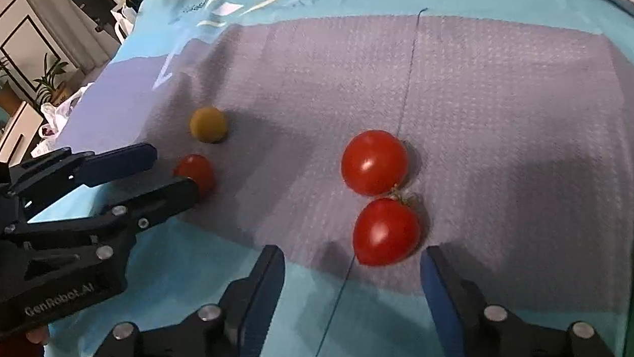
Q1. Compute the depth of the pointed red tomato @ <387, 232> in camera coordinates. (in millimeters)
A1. 123 millimeters

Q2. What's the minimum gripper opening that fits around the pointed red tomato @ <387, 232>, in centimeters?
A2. 3 centimeters

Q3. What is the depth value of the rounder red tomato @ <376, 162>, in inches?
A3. 5 inches

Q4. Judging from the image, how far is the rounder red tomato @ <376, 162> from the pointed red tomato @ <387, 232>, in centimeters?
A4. 3 centimeters

